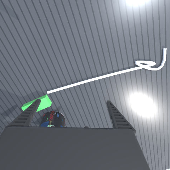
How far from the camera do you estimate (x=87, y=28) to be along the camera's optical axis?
23.4 cm

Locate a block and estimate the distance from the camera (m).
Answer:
[43,104], 0.275 m

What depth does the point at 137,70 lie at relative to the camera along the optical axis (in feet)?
0.94

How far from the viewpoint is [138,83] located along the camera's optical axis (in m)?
0.30

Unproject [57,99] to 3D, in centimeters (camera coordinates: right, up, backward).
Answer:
(-7.5, -3.8, -29.1)

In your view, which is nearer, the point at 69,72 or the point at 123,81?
the point at 69,72

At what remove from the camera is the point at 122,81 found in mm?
292

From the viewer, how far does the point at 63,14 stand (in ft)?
0.72

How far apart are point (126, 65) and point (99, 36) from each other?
9.7 cm

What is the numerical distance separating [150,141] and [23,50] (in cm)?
48.2

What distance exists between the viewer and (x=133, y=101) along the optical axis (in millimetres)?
321

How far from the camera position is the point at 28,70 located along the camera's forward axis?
10.00 inches

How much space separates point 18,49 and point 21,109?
160 mm

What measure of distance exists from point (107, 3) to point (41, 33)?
0.492 ft

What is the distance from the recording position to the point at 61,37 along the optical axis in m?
0.23

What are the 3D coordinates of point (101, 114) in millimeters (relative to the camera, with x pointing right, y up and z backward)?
(50, -87, -326)
